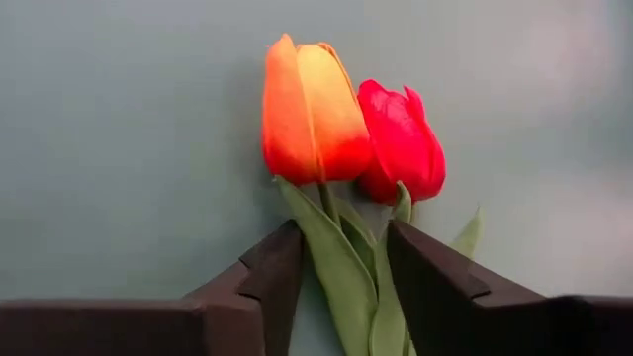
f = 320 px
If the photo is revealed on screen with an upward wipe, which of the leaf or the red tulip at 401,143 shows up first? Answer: the leaf
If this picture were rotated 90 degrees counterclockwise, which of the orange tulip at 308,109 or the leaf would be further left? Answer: the orange tulip
